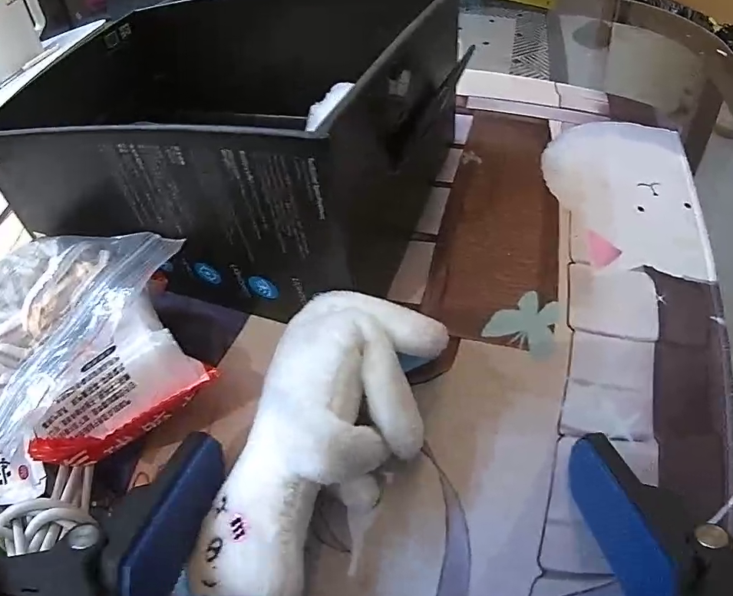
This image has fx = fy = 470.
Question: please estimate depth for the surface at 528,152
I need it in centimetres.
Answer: I'd estimate 19.9 cm.

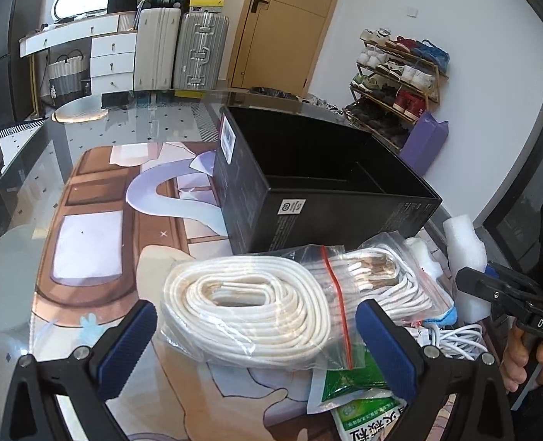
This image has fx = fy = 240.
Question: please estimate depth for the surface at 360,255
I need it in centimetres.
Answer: I'd estimate 14.4 cm.

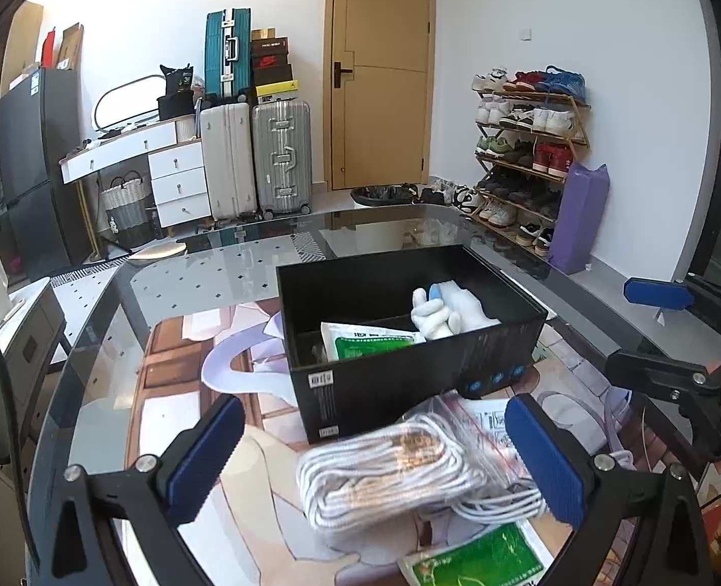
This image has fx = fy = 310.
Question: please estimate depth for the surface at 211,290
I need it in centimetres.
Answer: I'd estimate 39.0 cm.

